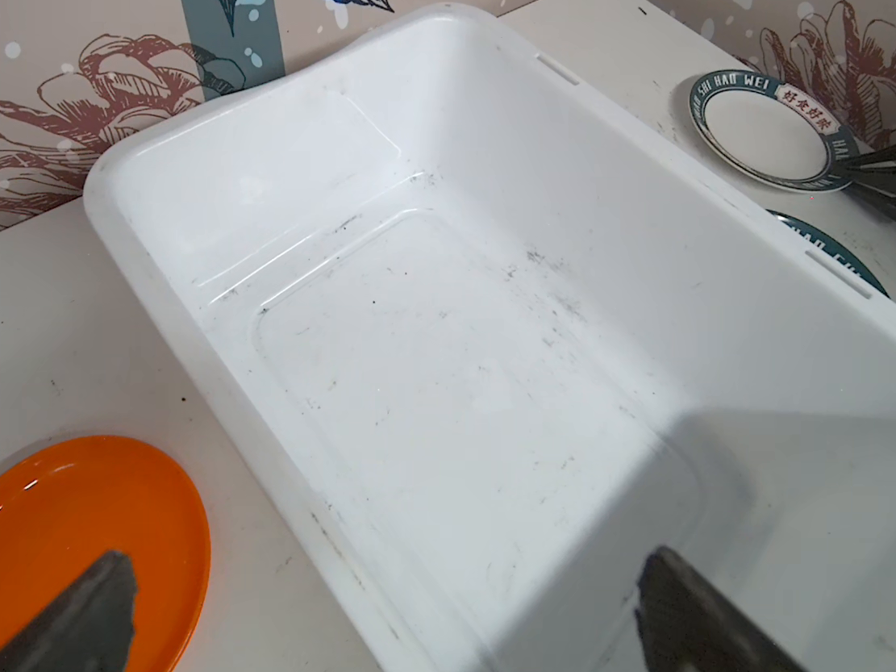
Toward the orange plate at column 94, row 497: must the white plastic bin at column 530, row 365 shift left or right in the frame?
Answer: left
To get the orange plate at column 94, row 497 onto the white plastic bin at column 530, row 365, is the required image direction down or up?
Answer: up
